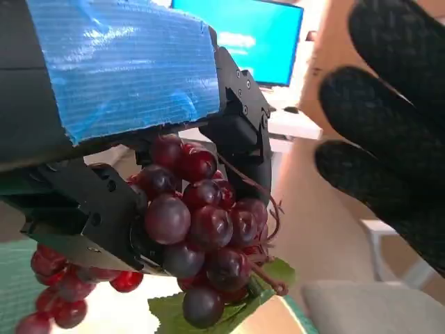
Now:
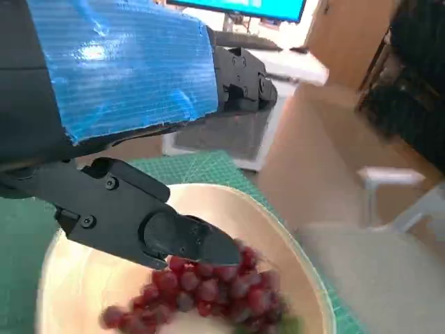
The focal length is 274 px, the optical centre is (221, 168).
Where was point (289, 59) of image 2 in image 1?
[283, 118]
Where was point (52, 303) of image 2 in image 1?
out of view
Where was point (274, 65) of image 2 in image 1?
[270, 123]
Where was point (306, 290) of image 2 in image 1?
out of view
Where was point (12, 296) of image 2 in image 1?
out of view
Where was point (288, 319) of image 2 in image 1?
out of view
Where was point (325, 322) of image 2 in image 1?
out of view
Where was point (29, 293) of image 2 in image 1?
out of view
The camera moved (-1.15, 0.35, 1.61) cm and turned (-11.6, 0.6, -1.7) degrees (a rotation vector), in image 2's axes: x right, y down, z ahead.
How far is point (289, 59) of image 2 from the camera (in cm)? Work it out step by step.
Same point in image 1: (283, 118)
Lens distortion: small
Corrected for the turn = (283, 118) rotated by (11.6, -0.6, 1.7) degrees = (286, 60)
Disparity in x = 286 - 289 = -3 px, too small to triangulate
Depth ≈ 121.8 cm
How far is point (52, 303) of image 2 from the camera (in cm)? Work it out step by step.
Same point in image 1: out of view, so can't triangulate
Depth ≈ 19.5 cm
